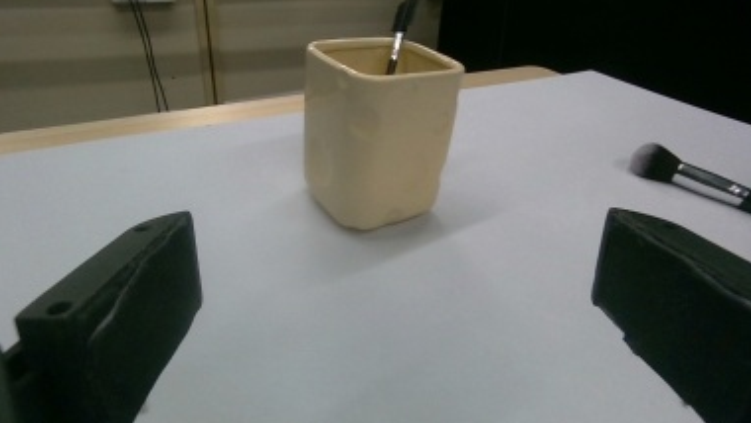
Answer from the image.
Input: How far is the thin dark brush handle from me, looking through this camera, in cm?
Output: 30.1 cm
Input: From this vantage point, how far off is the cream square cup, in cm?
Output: 24.5 cm
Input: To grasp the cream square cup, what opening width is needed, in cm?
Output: 9.6 cm
